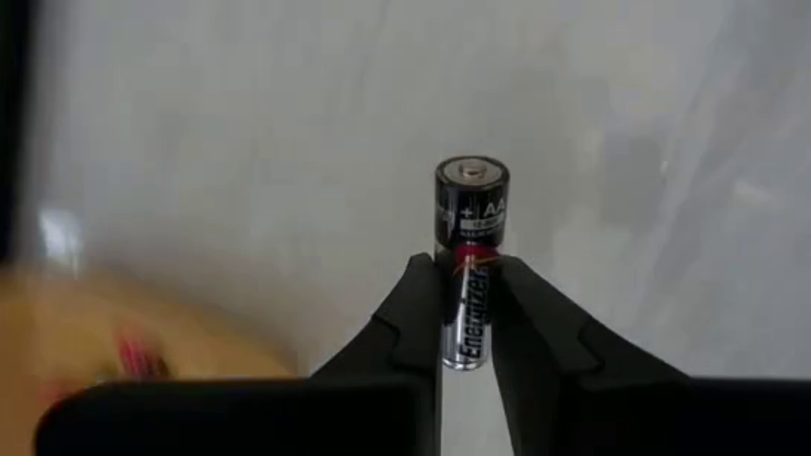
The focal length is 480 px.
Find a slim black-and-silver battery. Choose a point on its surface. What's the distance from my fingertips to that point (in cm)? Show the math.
Where the fingertips would meet: pixel (463, 279), depth ≈ 11.0 cm
Slim black-and-silver battery: pixel (472, 176), depth ≈ 9.1 cm
Ahead = object depth − fingertip depth = 9.1 − 11.0 = -1.9 cm
Right of the fingertips ≈ 0.0 cm
Down from the fingertips ≈ -2.3 cm
Total distance = √(ahead² + right² + down²) = √((-1.9)² + 0.0² + (-2.3)²) = 3.0 cm
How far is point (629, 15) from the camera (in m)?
0.158
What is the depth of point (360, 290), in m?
0.196
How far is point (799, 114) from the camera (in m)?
0.154
